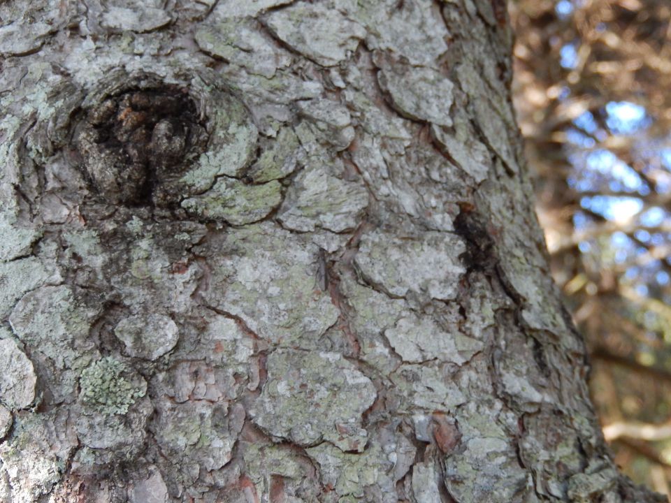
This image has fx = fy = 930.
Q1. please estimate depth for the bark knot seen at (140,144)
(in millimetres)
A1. 284 millimetres.

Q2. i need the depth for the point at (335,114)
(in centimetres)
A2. Roughly 30.3 centimetres.

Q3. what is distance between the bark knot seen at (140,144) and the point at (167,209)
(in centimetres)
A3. Looks like 2.2 centimetres.

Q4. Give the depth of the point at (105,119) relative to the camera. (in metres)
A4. About 0.285 metres from the camera.

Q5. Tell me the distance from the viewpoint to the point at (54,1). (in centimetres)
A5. Estimated at 30.3 centimetres.

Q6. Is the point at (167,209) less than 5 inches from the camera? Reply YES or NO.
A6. NO

